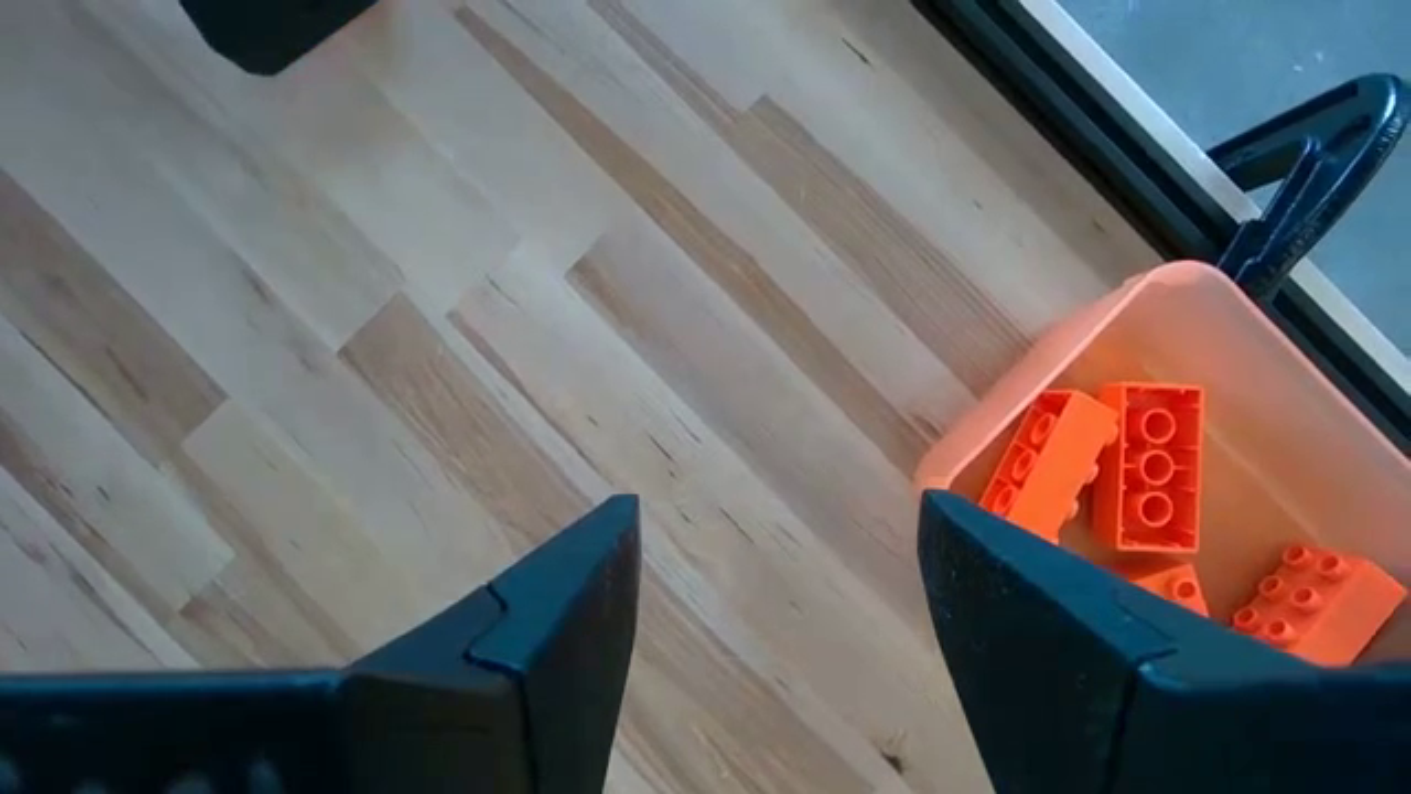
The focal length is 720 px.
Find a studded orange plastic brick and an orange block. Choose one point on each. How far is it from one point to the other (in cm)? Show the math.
Studded orange plastic brick: pixel (1149, 477), depth ~ 27.9 cm
Orange block: pixel (1330, 596), depth ~ 27.0 cm
Difference in the image plane ~ 7.8 cm
Depth difference = 27.9 - 27.0 = 0.9 cm
Distance = sqrt(difference in the image plane**2 + depth difference**2) = sqrt(7.8**2 + 0.9**2) = 7.9 cm
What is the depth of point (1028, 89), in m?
0.292
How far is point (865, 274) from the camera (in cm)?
30.1
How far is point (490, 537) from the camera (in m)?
0.300
